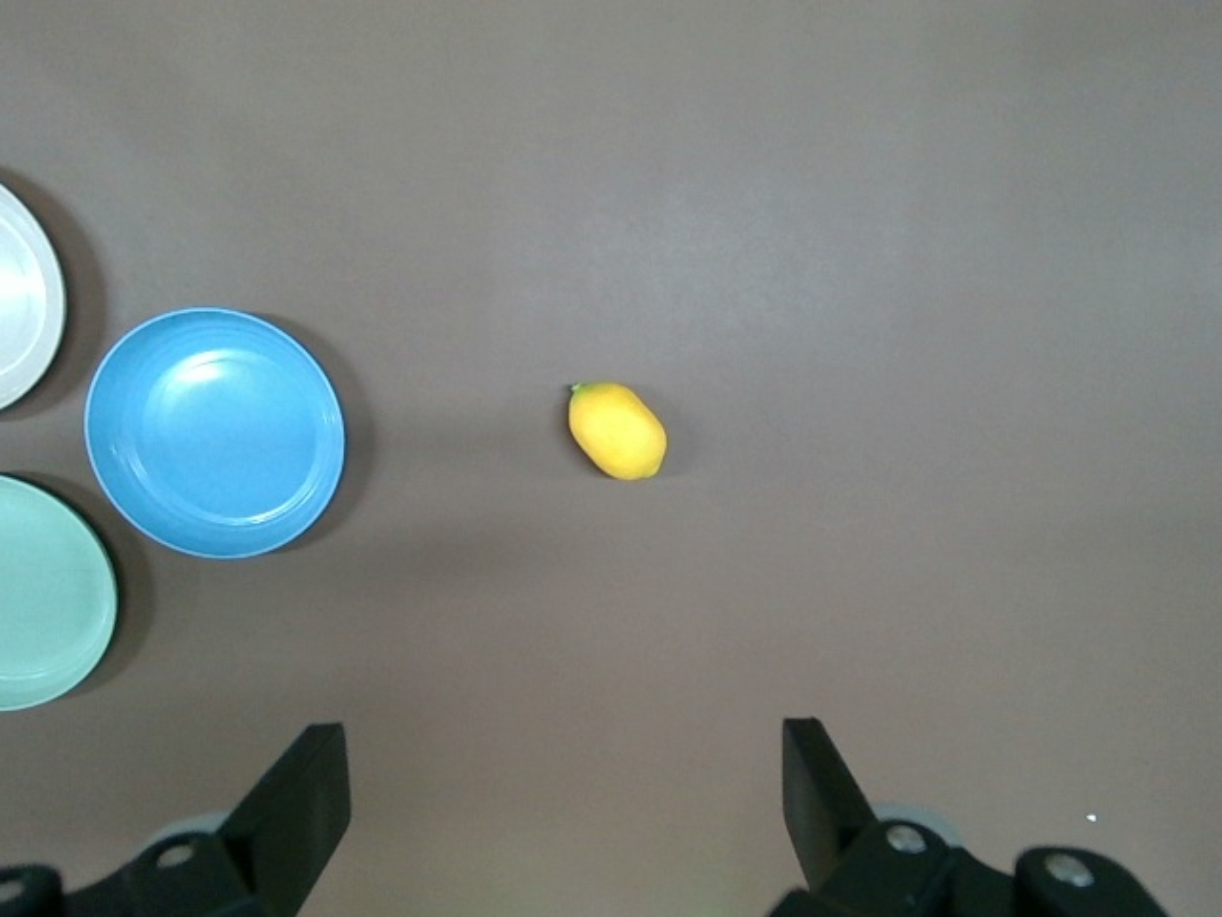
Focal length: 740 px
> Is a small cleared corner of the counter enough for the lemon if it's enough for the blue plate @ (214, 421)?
yes
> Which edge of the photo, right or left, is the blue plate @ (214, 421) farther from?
right
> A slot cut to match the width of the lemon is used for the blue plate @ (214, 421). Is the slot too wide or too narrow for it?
too narrow
